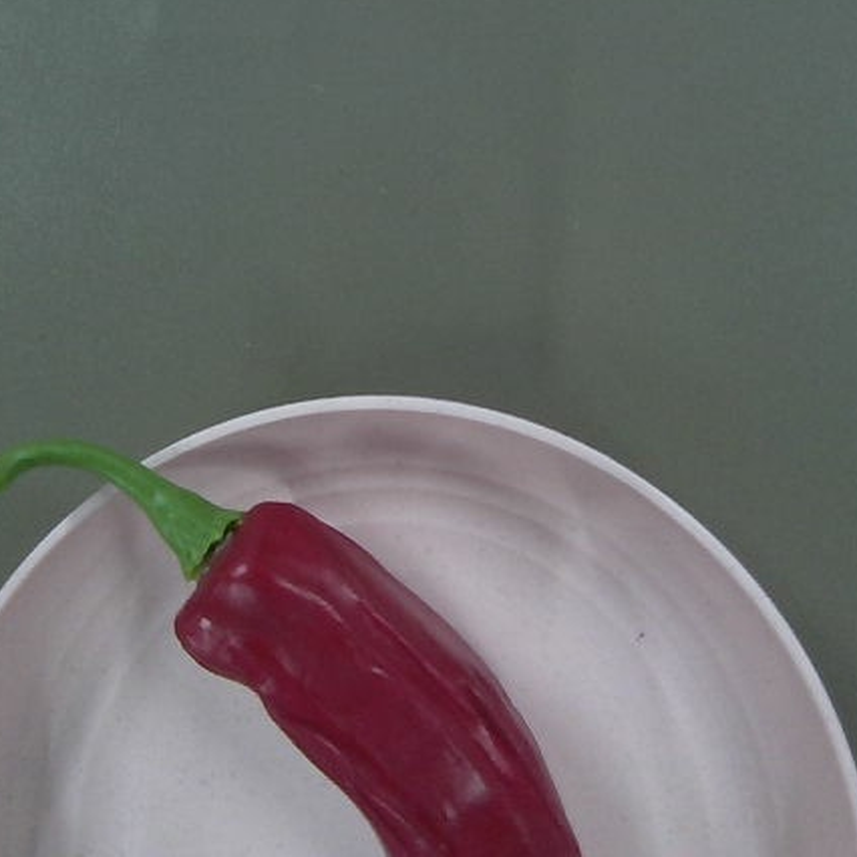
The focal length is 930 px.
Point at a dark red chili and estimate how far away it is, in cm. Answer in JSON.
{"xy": [359, 670], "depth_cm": 17.8}
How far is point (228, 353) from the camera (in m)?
0.236
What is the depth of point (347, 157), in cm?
23.9
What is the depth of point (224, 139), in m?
0.244
